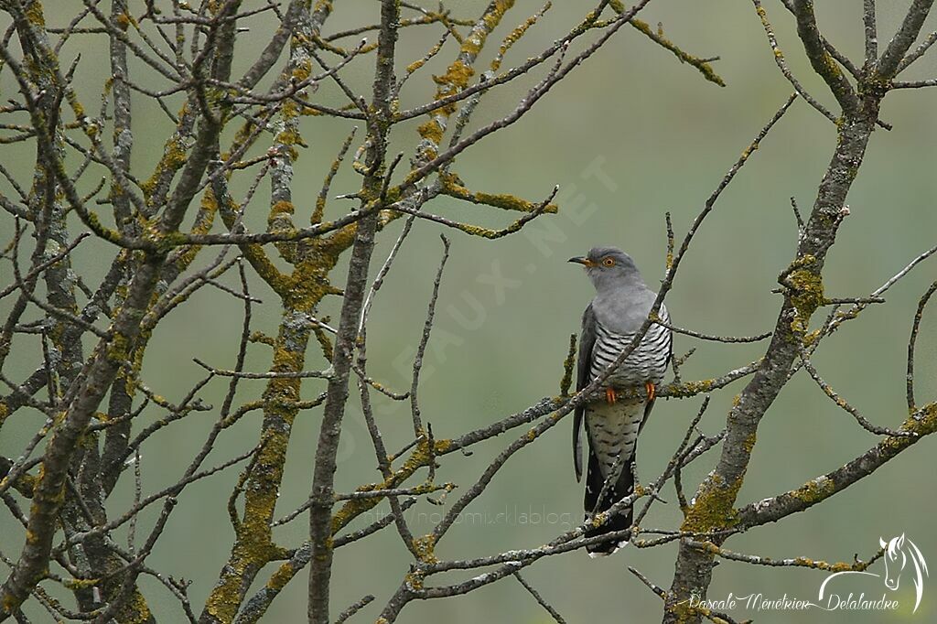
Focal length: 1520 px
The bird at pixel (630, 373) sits 4.8 ft from the camera.
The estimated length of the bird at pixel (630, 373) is 1.0 ft.
